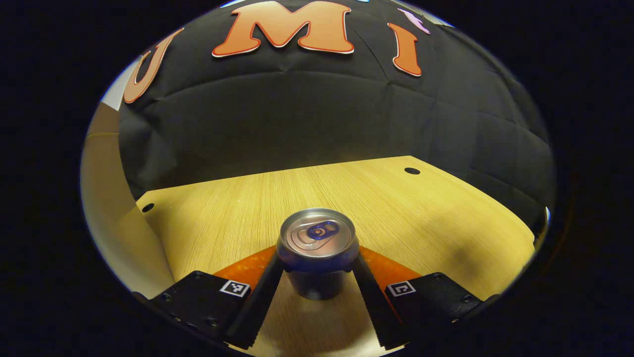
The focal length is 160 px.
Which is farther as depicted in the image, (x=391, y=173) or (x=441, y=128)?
(x=441, y=128)

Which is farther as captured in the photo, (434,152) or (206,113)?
(434,152)

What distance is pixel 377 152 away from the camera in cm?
53.0

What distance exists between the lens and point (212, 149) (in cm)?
36.4

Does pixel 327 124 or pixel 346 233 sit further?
pixel 327 124

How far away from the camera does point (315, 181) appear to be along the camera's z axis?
0.41 meters

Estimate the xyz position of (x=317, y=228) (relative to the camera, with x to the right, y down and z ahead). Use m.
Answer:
(0.001, 0.039, 0.113)

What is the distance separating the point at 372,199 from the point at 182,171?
0.55 metres

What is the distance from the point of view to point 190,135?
1.033 ft

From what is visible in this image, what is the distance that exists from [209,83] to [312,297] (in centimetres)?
51.1

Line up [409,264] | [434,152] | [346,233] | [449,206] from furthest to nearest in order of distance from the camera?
[434,152] → [449,206] → [409,264] → [346,233]

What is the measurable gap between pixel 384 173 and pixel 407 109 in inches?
12.12

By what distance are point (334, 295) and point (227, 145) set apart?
1.433ft

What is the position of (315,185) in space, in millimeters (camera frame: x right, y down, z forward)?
(1, 12, 390)

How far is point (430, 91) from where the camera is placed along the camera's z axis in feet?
1.43

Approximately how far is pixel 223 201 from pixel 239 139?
7.38 inches

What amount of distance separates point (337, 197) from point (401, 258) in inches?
7.92

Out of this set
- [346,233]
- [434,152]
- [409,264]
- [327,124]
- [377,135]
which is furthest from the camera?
[434,152]

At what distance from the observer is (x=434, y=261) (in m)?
0.16

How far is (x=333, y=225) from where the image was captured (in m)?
0.11

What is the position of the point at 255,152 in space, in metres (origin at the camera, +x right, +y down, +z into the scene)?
(-0.167, -0.090, 0.413)

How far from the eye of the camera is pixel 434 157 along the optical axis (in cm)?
62.8

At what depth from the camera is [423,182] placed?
385 millimetres
